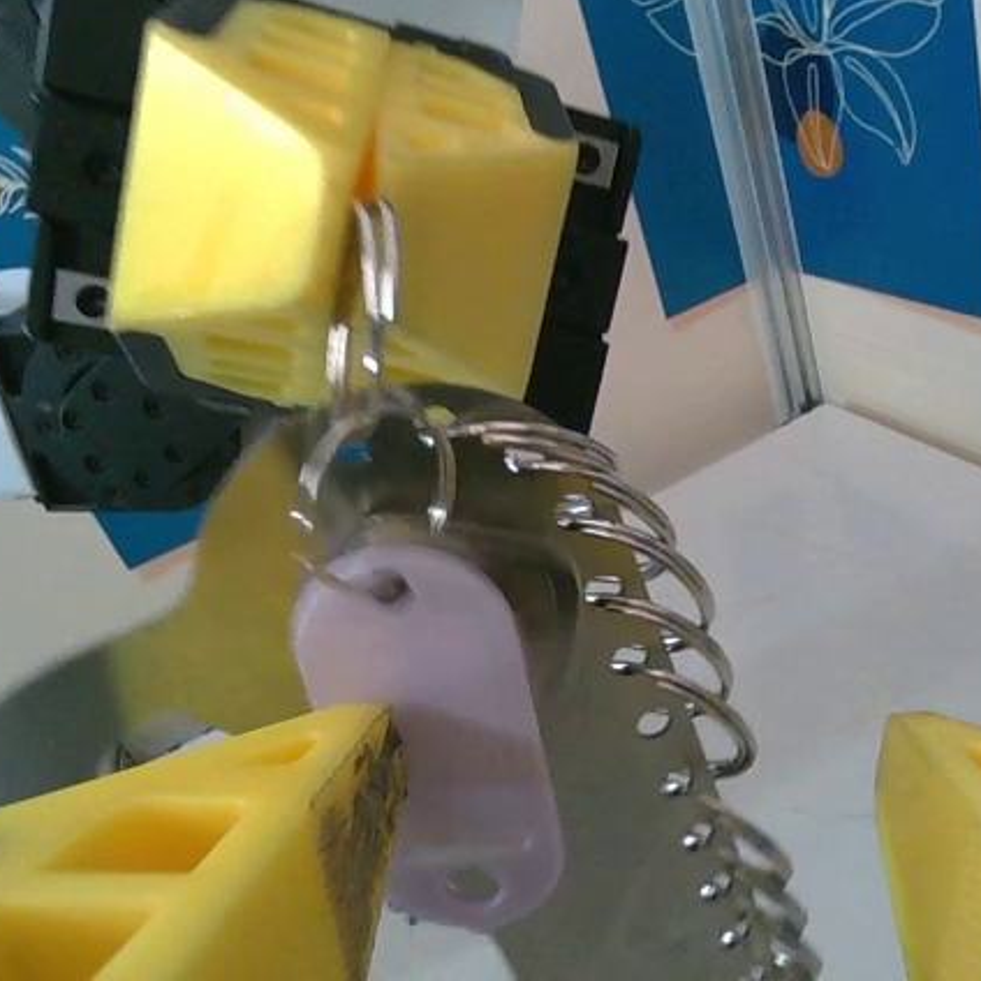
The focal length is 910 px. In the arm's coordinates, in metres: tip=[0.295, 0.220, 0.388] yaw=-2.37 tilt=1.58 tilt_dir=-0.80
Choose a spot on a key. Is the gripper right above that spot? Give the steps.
Key: pixel (443, 739)
Where the gripper would land: (675, 855)
Gap right in the image ≈ -0.019 m
Gap up in the image ≈ -0.001 m
Image right, in the arm's axes = (cos(yaw), sin(yaw)) = (cos(-2.37), sin(-2.37)) = (-0.717, -0.697)
Image up, in the arm's axes = (-sin(yaw), cos(yaw)) = (0.697, -0.717)
Move = gap right · image right + gap up · image up = -0.019 · (-0.717, -0.697) + (-0.001) · (0.697, -0.717) = (0.013, 0.014) m
Target = tip + move = (0.295, 0.220) + (0.013, 0.014) = (0.308, 0.234) m
Distance to move = √(0.013² + 0.014²) = 0.019 m
Lined up (within 0.02 m)? 0.019 < 0.02, so yes
